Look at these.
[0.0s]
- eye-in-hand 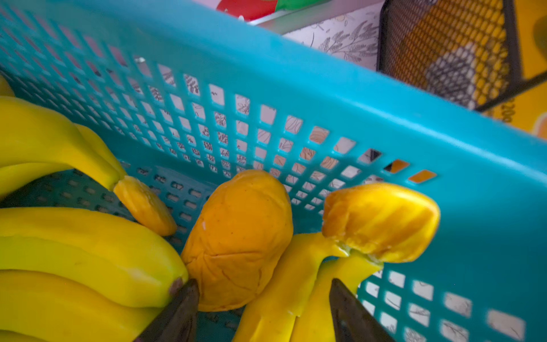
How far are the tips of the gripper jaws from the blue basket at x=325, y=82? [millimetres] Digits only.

88

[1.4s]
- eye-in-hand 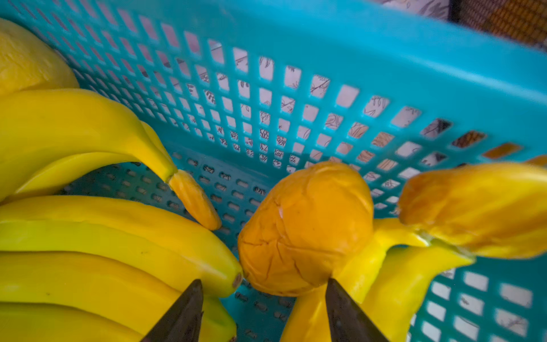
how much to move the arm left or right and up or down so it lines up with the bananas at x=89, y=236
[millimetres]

91 to the left and 18 up

